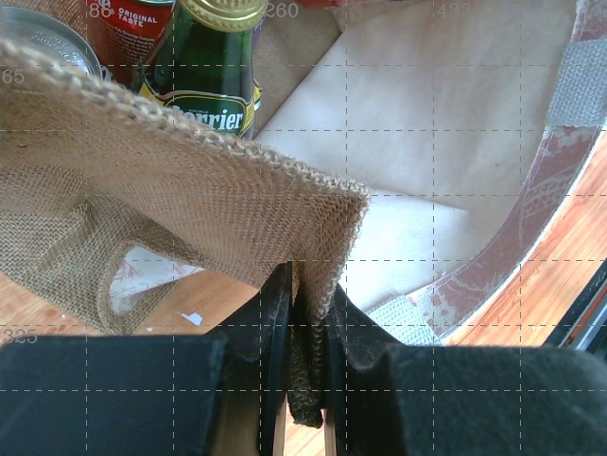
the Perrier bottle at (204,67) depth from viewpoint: 141 millimeters
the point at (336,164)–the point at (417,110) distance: 70 millimeters
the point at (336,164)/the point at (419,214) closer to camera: the point at (419,214)
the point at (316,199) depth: 97 millimeters
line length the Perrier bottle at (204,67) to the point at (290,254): 79 millimeters
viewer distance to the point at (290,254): 131 millimeters
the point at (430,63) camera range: 250 millimeters
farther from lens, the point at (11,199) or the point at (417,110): the point at (417,110)
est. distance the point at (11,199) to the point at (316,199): 166 millimeters
